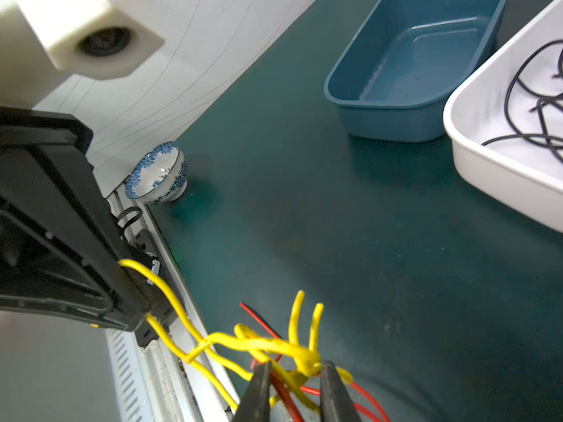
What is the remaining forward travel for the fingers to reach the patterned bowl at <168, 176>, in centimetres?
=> 35.2 cm or so.
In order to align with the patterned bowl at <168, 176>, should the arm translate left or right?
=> For the patterned bowl at <168, 176>, it's left.
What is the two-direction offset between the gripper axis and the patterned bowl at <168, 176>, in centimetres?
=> The gripper should go 19.8 cm left and 3.6 cm down.
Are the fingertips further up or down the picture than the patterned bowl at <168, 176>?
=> The fingertips are further down in the picture.
